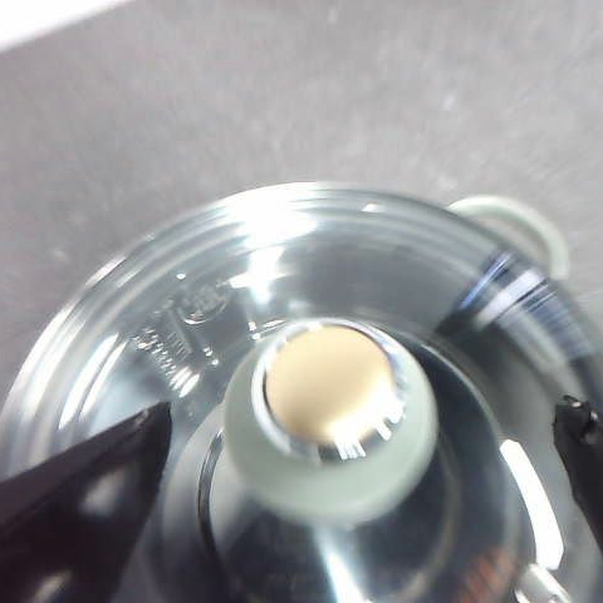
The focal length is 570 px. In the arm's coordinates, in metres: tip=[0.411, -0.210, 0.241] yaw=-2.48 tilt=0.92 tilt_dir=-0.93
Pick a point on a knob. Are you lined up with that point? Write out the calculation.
Knob: pixel (329, 412)
Going straight down, the gripper lands at: (362, 477)
Error right in the image ≈ -0.010 m
Error up in the image ≈ 0.014 m
Image right, in the arm's axes = (cos(yaw), sin(yaw)) = (cos(-2.48), sin(-2.48)) = (-0.789, -0.614)
Image up, in the arm's axes = (-sin(yaw), cos(yaw)) = (0.614, -0.789)
Move = error right × image right + error up × image up = -0.010 × (-0.789, -0.614) + 0.014 × (0.614, -0.789) = (0.016, -0.005) m
Target = tip + move = (0.411, -0.210) + (0.016, -0.005) = (0.427, -0.215) m
Distance to move = √(0.016² + (-0.005)²) = 0.017 m
Lined up (within 0.02 m)? 0.017 < 0.02, so yes
